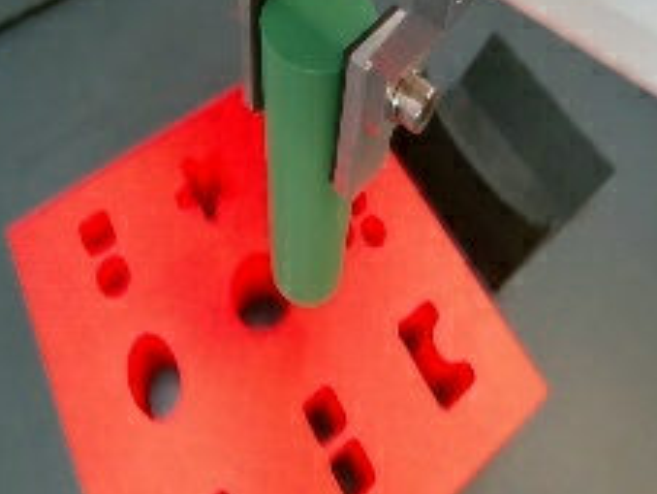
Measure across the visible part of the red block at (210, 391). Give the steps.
True size ≈ 22.5 cm
Opposite edges: (78, 474), (448, 243)
Size in the image = √((448 - 78)² + (474 - 243)²) = 436 px
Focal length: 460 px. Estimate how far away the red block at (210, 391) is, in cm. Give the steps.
Depth = focal length × true size / size in the image = 460 × 22.5 / 436 = 23.7 cm
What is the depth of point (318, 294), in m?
0.19
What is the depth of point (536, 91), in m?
0.34
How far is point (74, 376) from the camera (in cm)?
24.2
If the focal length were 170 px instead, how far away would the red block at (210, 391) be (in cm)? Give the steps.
Depth = focal length × true size / size in the image = 170 × 22.5 / 436 = 8.8 cm
